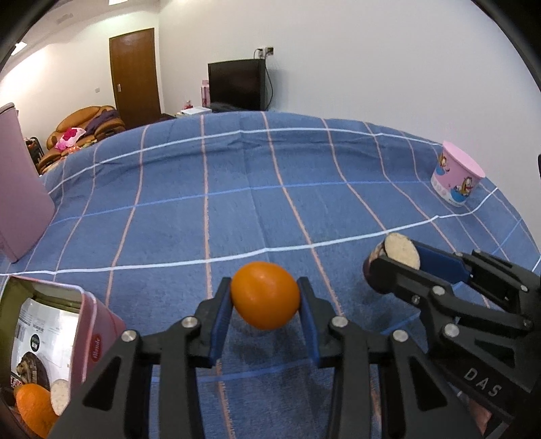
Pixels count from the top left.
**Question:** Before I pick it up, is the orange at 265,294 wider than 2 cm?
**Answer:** Yes.

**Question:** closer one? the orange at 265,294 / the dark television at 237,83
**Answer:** The orange.

